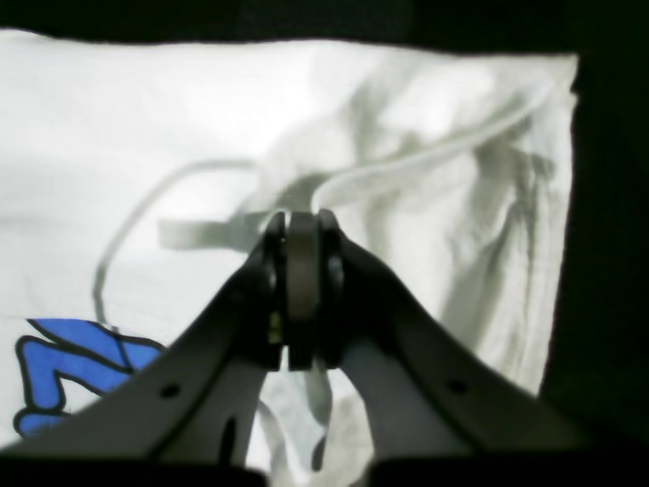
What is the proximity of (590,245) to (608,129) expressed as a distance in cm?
3.6

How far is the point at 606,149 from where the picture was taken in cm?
11.5

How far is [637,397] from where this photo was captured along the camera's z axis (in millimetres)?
140

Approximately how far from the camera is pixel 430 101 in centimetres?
11.3

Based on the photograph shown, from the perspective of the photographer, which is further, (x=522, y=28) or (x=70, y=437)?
(x=522, y=28)

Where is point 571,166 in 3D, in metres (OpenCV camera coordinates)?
(0.076, -0.024, 0.117)

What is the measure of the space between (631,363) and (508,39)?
12.1 cm

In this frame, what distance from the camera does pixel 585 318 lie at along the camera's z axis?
0.436ft

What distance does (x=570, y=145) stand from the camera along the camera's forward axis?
11.5 cm

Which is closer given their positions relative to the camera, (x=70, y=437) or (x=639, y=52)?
(x=70, y=437)

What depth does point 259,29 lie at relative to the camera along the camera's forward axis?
0.364 ft

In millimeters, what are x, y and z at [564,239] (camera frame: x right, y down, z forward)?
(78, -1, 123)

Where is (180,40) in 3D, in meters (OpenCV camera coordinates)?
(-0.045, -0.064, 0.114)

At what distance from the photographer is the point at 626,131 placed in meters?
0.113

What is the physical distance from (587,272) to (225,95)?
0.133 meters

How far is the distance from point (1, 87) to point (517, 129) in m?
0.171

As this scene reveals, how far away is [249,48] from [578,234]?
120 mm

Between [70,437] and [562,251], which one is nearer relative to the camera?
[70,437]

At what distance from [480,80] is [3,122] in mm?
159

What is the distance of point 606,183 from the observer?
11.8 centimetres

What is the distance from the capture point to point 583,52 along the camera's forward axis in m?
0.108
